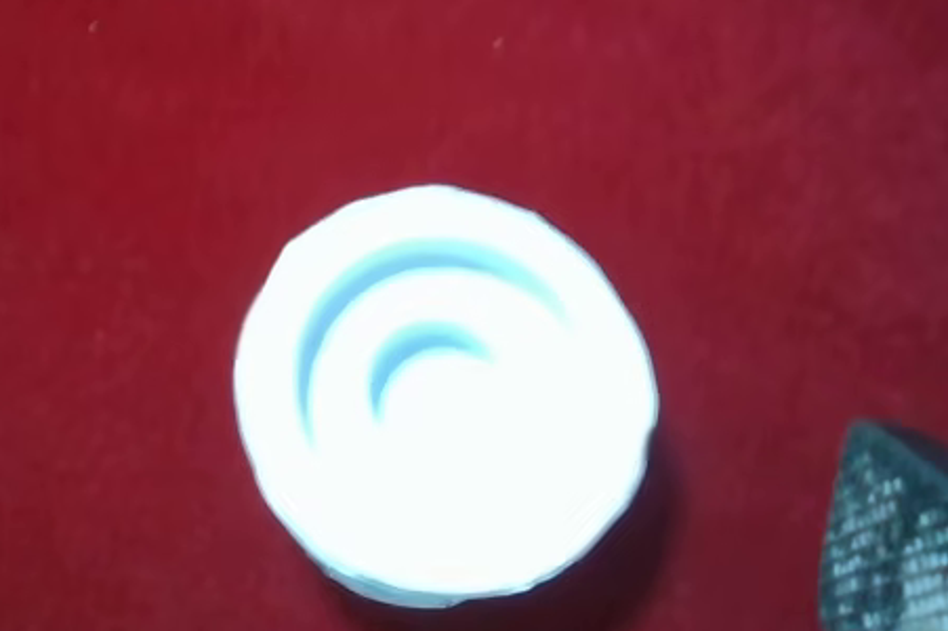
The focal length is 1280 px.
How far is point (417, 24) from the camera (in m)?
0.403
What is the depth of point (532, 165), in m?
0.385
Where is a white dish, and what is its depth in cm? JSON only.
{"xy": [444, 392], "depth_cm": 33.7}
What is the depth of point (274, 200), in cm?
38.0
